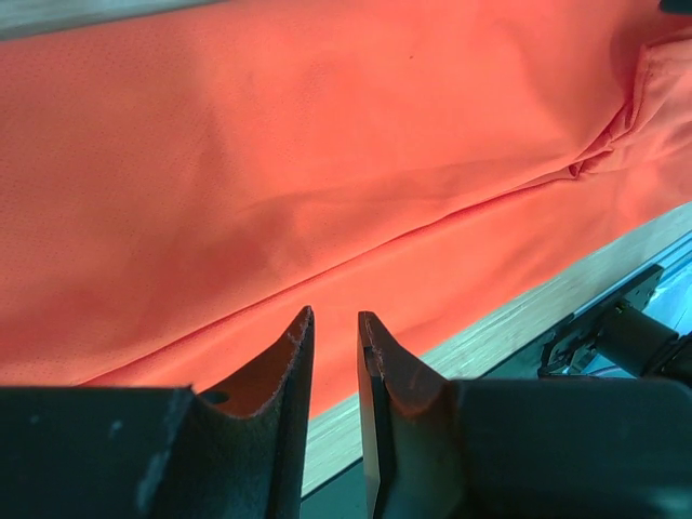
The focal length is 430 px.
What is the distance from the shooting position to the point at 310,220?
0.181 m

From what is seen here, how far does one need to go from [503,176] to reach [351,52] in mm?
118

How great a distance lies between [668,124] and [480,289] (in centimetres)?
17.7

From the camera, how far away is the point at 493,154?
22.2 cm

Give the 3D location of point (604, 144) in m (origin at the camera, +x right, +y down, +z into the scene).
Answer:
(0.156, -0.071, 0.254)

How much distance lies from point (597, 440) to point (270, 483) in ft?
0.152

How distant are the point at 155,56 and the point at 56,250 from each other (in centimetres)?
6.9

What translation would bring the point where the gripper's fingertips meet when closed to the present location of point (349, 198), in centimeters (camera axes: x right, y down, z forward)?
(0.5, -4.6, 3.8)

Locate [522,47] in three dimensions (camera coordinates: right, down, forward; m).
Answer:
(0.083, -0.101, 0.198)

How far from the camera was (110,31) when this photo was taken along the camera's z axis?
0.384 ft

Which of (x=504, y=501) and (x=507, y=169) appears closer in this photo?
(x=504, y=501)

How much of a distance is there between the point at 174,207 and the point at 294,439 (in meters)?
0.102

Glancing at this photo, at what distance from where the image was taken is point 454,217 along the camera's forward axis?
0.233 m

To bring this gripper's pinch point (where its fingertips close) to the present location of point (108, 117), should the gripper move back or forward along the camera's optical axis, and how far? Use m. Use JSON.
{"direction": "back", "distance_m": 0.023}

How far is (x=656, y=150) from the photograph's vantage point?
311mm

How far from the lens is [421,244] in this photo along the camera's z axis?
0.232m

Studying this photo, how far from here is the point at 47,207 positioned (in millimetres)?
130

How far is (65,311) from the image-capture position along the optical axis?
0.466 feet

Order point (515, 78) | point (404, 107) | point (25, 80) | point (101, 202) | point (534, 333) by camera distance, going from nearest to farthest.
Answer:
point (25, 80) < point (101, 202) < point (404, 107) < point (515, 78) < point (534, 333)

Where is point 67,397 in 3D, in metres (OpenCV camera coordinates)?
(-0.022, 0.011, 0.033)

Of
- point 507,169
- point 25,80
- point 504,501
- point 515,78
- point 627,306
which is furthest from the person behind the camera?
point 627,306

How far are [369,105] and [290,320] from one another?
0.105 m

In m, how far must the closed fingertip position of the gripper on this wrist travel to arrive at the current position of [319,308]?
0.071

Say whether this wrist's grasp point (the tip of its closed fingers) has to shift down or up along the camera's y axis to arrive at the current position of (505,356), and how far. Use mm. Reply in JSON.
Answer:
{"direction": "down", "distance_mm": 69}

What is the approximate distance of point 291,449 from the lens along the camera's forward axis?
0.241 feet

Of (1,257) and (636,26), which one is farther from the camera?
(636,26)

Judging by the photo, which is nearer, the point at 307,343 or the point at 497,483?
the point at 497,483
